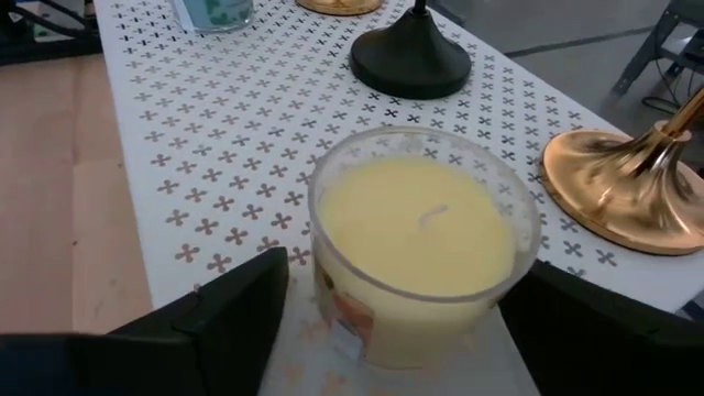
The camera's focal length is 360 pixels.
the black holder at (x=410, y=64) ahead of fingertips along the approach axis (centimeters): 10
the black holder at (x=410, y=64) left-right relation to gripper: right
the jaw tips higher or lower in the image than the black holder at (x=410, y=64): lower
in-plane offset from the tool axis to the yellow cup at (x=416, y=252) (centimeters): right 0; up 2
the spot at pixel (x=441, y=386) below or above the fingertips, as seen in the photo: below
